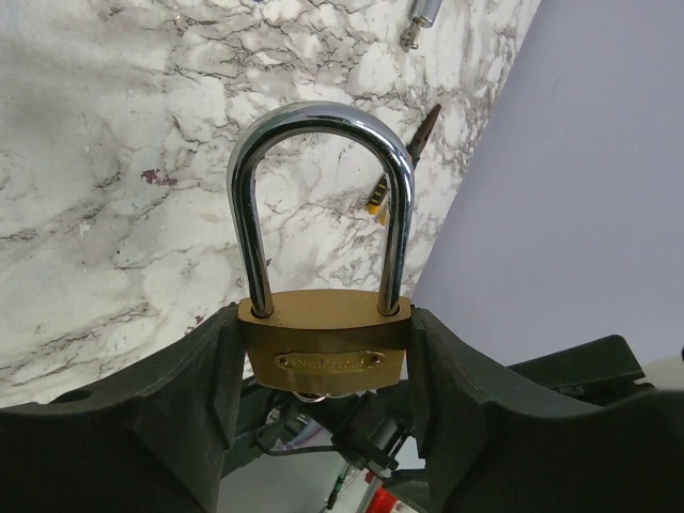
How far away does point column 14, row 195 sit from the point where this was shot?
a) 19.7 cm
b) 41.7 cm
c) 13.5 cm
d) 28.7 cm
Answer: a
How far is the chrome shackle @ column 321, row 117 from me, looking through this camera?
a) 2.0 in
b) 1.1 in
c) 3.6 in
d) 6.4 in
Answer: c
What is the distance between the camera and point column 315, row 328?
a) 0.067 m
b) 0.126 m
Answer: b
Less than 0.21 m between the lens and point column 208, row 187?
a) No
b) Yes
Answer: a
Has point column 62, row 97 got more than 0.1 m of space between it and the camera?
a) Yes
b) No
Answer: a
